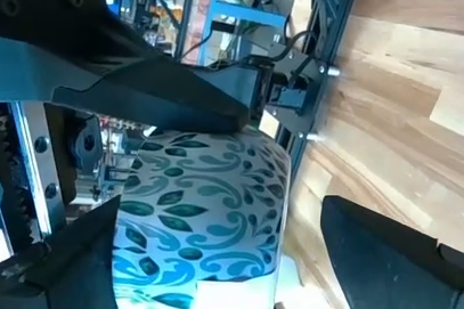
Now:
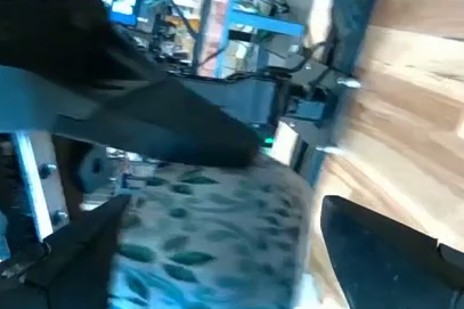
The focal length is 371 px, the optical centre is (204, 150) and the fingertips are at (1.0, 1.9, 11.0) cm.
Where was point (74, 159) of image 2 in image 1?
[68, 136]
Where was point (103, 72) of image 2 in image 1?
[98, 49]
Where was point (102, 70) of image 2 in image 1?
[97, 47]
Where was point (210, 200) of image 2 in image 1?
[202, 160]
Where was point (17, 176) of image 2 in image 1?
[14, 149]
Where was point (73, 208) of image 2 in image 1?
[66, 185]
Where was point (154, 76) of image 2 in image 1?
[148, 54]
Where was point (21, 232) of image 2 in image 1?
[16, 204]
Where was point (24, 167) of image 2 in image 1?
[20, 140]
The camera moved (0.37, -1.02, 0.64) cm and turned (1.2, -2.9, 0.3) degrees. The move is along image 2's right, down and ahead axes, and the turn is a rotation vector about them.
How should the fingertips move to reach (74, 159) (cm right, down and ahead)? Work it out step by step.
Same point in image 1: (68, 136)
Lens distortion: small
With the camera's turn undone = (68, 136) rotated by (-1.2, 2.9, -0.3) degrees = (89, 145)
Parallax in x = 89 - 74 = 15 px
Pixels from centre = 89 - 204 = -115 px
Depth = (focal length · move right - pixels from centre · move ahead) / parallax = (371 · 0.37 - (-115) · 0.64) / 15 = (137.27 - (-73.6)) / 15 = 210.87 / 15 = 14.1 cm
Right of the camera = (x - centre x) · depth / focal length = (74 - 204) · 14.1 / 371 = -4.9 cm
Down from the camera = (y - centre y) · depth / focal length = (159 - 150) · 14.1 / 371 = 0.3 cm
From the fingertips = (right, down, depth) - fingertips = (-4.9, 0.3, 14.1) - (1.0, 1.9, 11.0) = (-5.9, -1.6, 3.1) cm
Between the fingers? no
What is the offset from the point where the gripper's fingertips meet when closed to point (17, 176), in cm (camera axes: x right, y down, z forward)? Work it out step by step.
Same point in image 1: (14, 149)
Lens distortion: small
With the camera's turn undone = (14, 149) rotated by (-1.2, 2.9, -0.3) degrees = (37, 158)
Parallax in x = 37 - 17 = 20 px
Pixels from centre = 37 - 204 = -167 px
Depth = (focal length · move right - pixels from centre · move ahead) / parallax = (371 · 0.37 - (-167) · 0.64) / 20 = (137.27 - (-106.88)) / 20 = 244.15 / 20 = 12.2 cm
Right of the camera = (x - centre x) · depth / focal length = (17 - 204) · 12.2 / 371 = -6.1 cm
Down from the camera = (y - centre y) · depth / focal length = (176 - 150) · 12.2 / 371 = 0.9 cm
From the fingertips = (right, down, depth) - fingertips = (-6.1, 0.9, 12.2) - (1.0, 1.9, 11.0) = (-7.1, -1.0, 1.2) cm
Between the fingers? no
